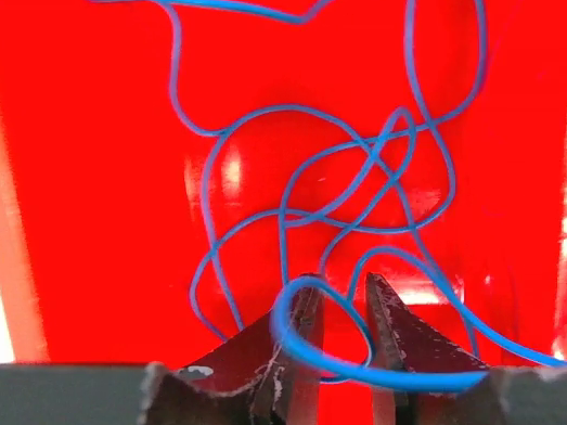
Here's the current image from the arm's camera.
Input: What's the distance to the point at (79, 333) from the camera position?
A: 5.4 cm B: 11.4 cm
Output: B
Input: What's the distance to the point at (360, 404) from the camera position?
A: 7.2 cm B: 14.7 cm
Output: B
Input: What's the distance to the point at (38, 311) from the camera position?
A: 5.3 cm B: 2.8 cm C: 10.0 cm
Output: C
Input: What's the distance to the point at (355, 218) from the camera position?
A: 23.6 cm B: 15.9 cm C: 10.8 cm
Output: B
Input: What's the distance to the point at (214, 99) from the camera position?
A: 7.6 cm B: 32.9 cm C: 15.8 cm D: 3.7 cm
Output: C
